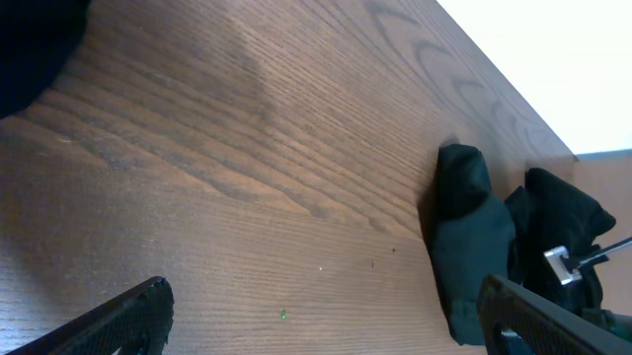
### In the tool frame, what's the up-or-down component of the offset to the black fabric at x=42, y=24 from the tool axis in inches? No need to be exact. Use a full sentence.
In end-effector coordinates, the vertical delta from the gripper's pointing axis to the black fabric at x=42, y=24 is 3 inches up.

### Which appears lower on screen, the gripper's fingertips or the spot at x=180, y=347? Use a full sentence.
The spot at x=180, y=347 is lower in the camera image.

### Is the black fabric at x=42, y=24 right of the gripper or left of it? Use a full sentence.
Relative to the gripper, the black fabric at x=42, y=24 is on the left.

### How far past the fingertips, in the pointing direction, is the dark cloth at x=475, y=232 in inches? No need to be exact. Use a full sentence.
Depth-wise, along the approach, the dark cloth at x=475, y=232 lies in front of the fingers by 10 inches.

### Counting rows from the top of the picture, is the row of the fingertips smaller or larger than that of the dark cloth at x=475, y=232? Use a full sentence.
The row number is larger for the fingertips.

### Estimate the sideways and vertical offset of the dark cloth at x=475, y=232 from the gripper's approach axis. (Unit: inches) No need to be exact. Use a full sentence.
The sideways and vertical offset from the gripper's axis to the dark cloth at x=475, y=232 is 8 inches right and 6 inches down.

